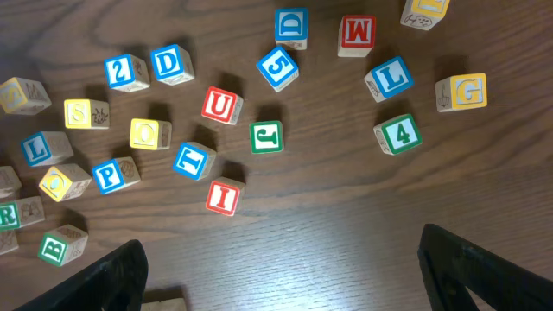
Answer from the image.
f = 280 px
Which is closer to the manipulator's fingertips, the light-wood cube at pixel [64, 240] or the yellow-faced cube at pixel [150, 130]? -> yellow-faced cube
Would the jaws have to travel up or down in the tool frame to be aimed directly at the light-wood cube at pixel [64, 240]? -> down
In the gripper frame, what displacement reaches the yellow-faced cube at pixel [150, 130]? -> left: 12.6 cm; down: 2.5 cm; forward: 19.5 cm
